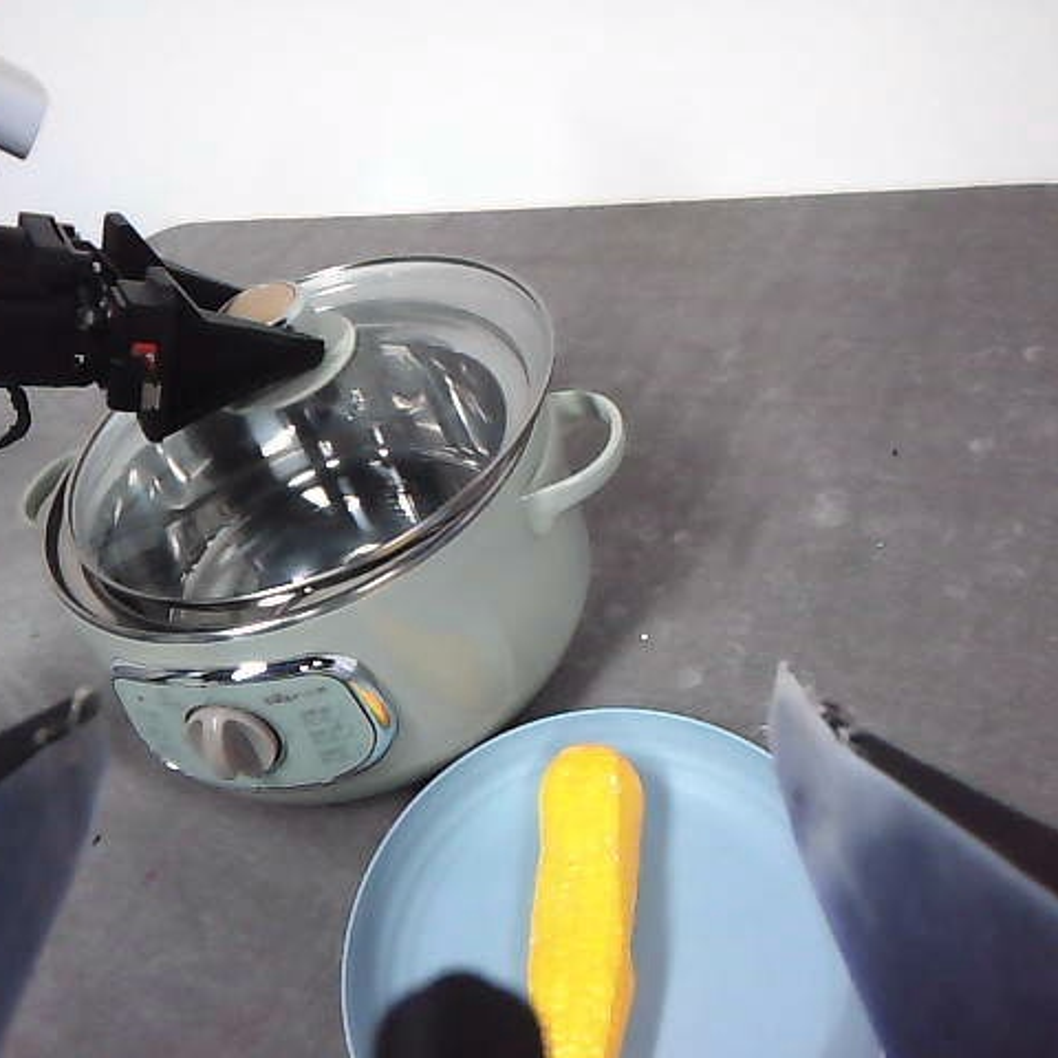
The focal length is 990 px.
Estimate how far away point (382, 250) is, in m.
0.886
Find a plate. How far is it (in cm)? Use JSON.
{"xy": [428, 904], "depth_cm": 41.0}
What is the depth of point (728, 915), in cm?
37.6
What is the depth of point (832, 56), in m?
0.681
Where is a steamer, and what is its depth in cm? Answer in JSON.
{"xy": [450, 620], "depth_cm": 39.8}
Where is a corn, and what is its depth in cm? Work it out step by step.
Position in the image: (587, 893)
Edge pixels: (535, 898), (636, 904)
Size in pixels = sqrt((636 - 535)^2 + (904 - 898)^2) = 101 px
Actual size ≈ 3.7 cm
Distance = focal length * actual size / size in pixels = 990 * 3.7 / 101 = 36.3 cm
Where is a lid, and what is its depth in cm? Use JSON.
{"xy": [386, 422], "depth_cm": 55.7}
